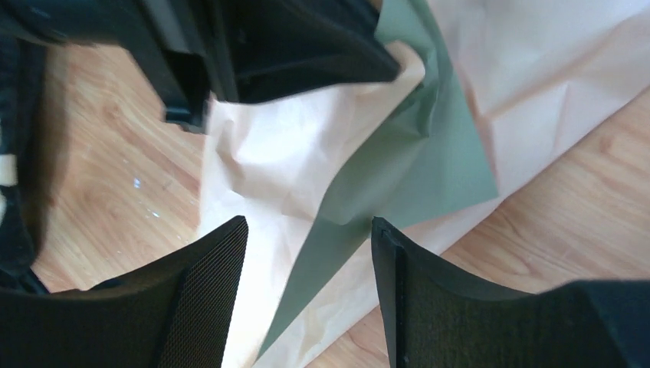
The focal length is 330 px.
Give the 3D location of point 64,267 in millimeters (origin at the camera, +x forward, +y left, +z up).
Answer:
(419, 332, -110)

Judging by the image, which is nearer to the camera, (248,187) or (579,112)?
(579,112)

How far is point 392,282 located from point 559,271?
14.3 centimetres

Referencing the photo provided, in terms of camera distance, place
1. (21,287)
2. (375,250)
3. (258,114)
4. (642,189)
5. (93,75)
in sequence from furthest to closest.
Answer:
(21,287)
(93,75)
(258,114)
(642,189)
(375,250)

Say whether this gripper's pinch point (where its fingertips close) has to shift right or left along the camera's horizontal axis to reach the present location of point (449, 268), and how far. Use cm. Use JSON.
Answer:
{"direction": "right", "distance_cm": 4.0}

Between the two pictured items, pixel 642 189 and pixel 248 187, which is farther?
pixel 248 187

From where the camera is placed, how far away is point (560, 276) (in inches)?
7.30

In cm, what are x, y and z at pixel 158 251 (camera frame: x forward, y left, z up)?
(33.6, 16.8, -7.1)

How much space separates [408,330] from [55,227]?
50.0cm

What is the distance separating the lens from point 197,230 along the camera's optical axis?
0.308 meters

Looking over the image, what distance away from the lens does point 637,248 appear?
0.170 m

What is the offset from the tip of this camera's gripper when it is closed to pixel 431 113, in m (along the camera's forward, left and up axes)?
(0.036, -0.067, 0.058)

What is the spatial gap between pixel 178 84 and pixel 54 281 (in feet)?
1.540

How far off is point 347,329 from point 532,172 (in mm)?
165

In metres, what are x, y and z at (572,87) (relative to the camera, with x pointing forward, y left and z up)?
(0.177, -0.136, 0.052)

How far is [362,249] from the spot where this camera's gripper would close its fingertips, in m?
0.099

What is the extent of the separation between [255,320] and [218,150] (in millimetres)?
150

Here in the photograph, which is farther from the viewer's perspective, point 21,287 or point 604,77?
point 21,287

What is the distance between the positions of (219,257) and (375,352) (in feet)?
0.591

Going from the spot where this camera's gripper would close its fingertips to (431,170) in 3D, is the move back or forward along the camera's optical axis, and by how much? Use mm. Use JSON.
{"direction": "forward", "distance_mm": 48}

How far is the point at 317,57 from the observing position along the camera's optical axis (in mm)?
137

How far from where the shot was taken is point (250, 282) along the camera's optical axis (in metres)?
0.284

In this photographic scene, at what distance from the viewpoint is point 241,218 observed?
13.9 cm

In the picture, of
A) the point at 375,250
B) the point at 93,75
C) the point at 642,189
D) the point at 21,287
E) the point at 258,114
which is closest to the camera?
the point at 375,250

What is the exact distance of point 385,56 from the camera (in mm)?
142

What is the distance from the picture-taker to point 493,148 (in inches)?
7.70

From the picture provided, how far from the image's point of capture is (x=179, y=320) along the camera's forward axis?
78 millimetres
